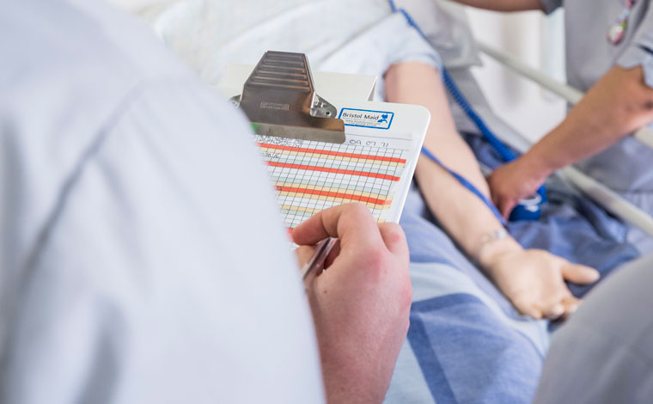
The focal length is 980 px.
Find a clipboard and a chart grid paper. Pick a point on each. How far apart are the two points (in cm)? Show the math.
Clipboard: pixel (325, 156), depth ≈ 100.5 cm
Chart grid paper: pixel (331, 174), depth ≈ 98.8 cm
Gap across the image ≈ 2.0 cm
Depth gap = 100.5 - 98.8 = 1.7 cm
Distance = √(gap across the image² + depth gap²) = √(2.0² + 1.7²) = 2.6 cm
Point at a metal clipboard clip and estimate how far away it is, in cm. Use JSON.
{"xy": [288, 101], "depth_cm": 99.3}
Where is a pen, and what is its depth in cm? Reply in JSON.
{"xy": [318, 256], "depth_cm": 88.5}
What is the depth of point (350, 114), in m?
1.019
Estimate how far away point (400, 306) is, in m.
0.838
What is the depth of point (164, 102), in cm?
60.6
